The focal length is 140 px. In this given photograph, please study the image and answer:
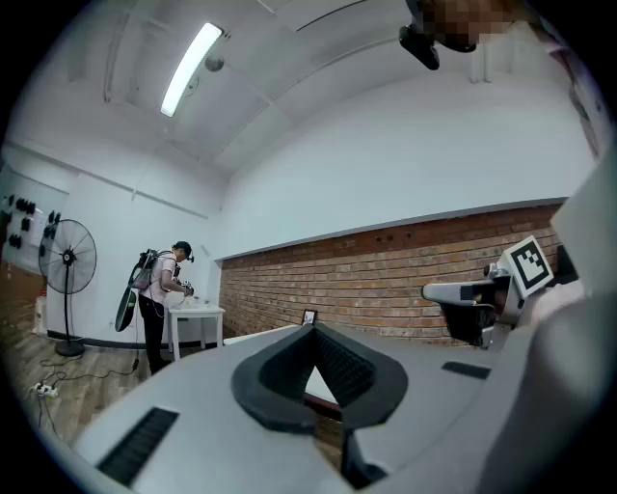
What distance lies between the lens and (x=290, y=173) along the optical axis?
1411 mm

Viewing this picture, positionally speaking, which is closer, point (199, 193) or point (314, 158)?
point (314, 158)

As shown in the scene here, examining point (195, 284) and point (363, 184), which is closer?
point (363, 184)

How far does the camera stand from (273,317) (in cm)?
127.0

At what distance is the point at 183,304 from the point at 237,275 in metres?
0.768

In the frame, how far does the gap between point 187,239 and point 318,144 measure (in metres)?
2.285

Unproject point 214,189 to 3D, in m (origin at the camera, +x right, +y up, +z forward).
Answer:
(-1.790, 1.090, 2.307)

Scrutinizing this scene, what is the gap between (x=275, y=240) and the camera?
127.9 cm

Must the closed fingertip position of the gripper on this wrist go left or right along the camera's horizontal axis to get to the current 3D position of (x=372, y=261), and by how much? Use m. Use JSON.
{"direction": "right", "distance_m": 0.391}

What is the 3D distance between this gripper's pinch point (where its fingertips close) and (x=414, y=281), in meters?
0.861

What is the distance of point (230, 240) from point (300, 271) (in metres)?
1.213

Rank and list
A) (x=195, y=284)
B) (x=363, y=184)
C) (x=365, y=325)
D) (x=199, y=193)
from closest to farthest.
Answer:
(x=365, y=325), (x=363, y=184), (x=195, y=284), (x=199, y=193)

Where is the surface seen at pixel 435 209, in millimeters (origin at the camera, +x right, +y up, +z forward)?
(662, 205, 623)

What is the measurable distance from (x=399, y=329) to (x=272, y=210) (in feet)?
4.705

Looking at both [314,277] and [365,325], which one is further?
[314,277]

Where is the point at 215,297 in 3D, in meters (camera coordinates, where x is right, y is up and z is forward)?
(-1.513, -0.786, 2.001)

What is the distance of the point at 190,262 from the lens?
6.119 feet

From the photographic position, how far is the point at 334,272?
103.6cm

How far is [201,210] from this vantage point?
6.856ft

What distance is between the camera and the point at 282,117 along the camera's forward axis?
1546mm

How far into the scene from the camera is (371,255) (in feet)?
2.989

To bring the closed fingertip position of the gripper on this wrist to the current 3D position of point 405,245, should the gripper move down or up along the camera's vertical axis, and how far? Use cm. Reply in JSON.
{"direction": "up", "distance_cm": 7.0}

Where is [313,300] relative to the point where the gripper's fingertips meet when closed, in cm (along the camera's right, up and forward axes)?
(1.4, -34.9, 96.7)

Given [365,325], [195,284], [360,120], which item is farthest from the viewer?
[195,284]

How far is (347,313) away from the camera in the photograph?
2.971 ft

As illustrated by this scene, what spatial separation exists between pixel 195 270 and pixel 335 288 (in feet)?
7.115

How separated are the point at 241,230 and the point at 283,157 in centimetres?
103.6
